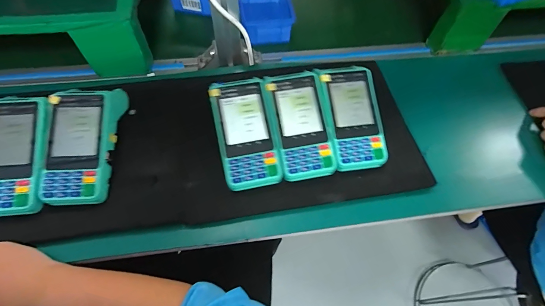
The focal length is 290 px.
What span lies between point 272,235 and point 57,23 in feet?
1.37

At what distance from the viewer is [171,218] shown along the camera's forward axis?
14.83 inches

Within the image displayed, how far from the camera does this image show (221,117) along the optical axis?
1.296 ft

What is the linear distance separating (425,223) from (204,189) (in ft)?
3.73

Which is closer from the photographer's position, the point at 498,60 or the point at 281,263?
the point at 498,60

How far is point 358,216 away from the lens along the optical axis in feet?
1.29

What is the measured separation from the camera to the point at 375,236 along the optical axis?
116.7cm

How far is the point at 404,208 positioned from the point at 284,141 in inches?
7.54

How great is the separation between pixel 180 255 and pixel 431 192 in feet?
1.88

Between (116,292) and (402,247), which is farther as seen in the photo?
(402,247)

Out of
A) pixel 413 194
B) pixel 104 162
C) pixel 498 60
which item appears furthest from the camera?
pixel 498 60

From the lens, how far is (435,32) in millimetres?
556

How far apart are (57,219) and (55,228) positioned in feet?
0.04

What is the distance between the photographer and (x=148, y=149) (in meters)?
0.41

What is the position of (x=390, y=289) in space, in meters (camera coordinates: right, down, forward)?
(0.422, 0.489, 1.049)

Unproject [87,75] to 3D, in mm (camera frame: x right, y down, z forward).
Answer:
(-317, -134, 502)

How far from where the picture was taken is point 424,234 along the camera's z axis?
119.0 centimetres

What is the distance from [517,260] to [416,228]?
466 mm

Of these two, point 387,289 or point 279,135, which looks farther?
point 387,289

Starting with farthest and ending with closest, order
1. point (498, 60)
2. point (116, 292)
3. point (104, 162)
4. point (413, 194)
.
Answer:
point (498, 60)
point (413, 194)
point (104, 162)
point (116, 292)

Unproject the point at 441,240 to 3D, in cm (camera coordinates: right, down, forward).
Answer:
(69.6, 35.9, 120.0)

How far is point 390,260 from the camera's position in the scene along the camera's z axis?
111.7cm

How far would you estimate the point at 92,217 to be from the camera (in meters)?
0.37
